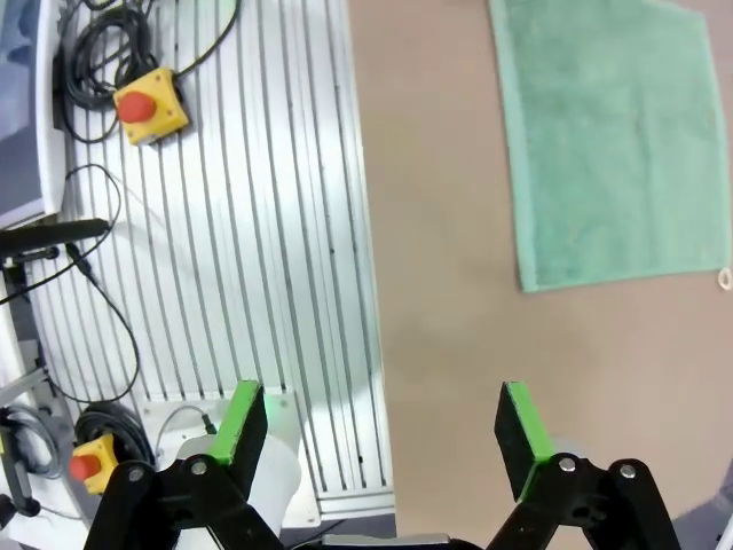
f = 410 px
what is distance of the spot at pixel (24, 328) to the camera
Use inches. 19.7 inches.
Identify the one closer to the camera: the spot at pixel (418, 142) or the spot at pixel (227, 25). The spot at pixel (418, 142).
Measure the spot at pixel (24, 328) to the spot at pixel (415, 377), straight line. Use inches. 23.8 inches.
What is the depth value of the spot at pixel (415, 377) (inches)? 15.8 inches.
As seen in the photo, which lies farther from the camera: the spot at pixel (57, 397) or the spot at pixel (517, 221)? The spot at pixel (57, 397).
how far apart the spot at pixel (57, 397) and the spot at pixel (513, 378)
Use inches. 26.8 inches.
